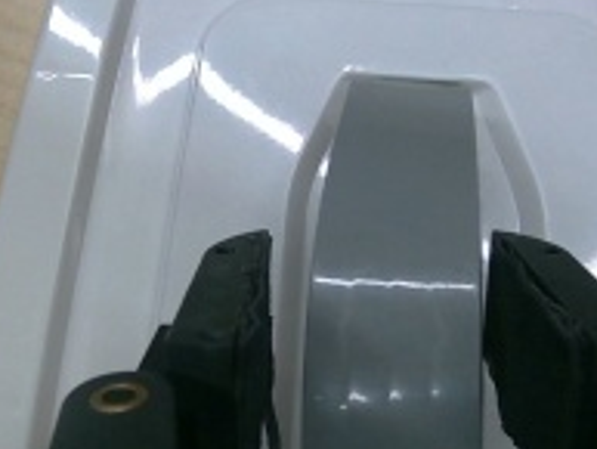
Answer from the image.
shallower of point [174, 23] and point [13, 339]: Point [13, 339].
measured distance point [13, 339] to point [32, 239]: 21 mm.
camera range to the white plastic lid at [115, 116]: 156 mm.
point [549, 258] depth value: 90 mm.
